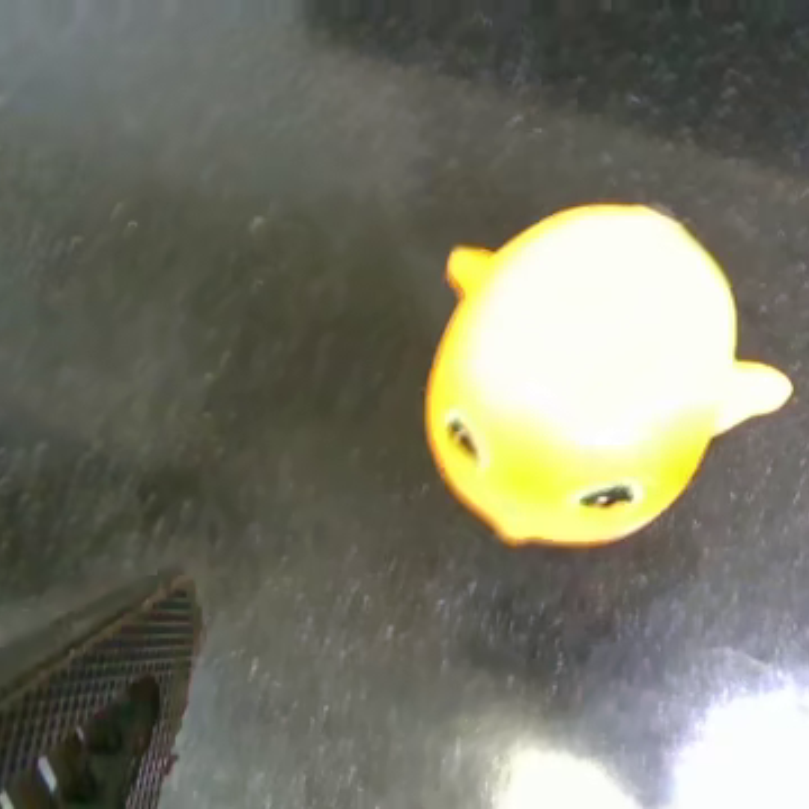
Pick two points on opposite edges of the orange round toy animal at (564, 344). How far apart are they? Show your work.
True size ~ 6.0 cm
Edge pixels: (503, 246), (665, 507)
Size in pixels = sqrt((665 - 503)**2 + (507 - 246)**2) = 307 px
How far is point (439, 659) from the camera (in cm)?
25.0
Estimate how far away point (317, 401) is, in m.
0.275
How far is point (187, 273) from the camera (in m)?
0.292
